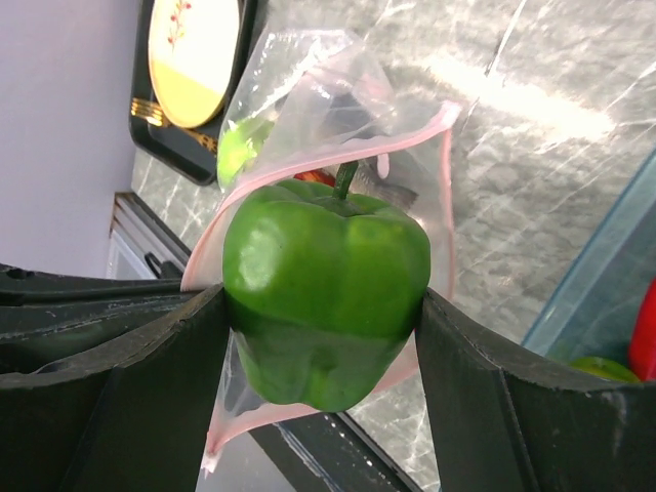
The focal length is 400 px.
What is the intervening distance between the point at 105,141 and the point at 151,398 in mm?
688

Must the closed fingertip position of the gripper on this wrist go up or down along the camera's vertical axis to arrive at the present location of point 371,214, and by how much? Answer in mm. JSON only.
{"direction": "up", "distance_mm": 28}

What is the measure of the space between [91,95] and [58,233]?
0.244 m

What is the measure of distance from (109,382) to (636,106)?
0.299 metres

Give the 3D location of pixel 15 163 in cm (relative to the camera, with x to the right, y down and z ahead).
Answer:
(-46.3, -11.6, 57.6)

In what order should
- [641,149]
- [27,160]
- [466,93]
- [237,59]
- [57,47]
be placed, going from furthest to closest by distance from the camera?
[27,160] > [57,47] > [237,59] > [466,93] > [641,149]

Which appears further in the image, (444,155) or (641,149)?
(444,155)

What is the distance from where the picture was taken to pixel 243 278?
0.126 m

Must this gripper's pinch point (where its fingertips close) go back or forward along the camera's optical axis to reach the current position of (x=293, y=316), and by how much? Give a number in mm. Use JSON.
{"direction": "back", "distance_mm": 24}

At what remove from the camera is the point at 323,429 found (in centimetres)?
43.8

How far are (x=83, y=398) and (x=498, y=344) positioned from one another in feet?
0.262

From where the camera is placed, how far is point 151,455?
8.2 cm

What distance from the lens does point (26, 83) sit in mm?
535

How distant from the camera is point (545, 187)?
0.906 ft

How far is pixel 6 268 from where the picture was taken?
169 mm

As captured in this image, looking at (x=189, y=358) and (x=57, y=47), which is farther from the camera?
(x=57, y=47)

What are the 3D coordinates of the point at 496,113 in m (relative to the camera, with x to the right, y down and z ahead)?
(0.117, -0.095, 0.292)

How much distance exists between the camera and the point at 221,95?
48.3 cm

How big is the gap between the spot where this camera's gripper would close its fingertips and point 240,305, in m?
0.032

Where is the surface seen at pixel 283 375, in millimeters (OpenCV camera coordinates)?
(-19, 48, 145)

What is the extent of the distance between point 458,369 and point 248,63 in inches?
16.96

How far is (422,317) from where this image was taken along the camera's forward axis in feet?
0.416

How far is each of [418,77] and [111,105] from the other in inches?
20.36

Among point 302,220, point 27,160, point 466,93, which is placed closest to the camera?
point 302,220

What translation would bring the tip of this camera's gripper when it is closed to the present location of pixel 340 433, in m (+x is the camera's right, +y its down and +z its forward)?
(0.010, 0.181, 0.272)

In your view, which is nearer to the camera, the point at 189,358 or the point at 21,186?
the point at 189,358

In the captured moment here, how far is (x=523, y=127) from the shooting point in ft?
0.924
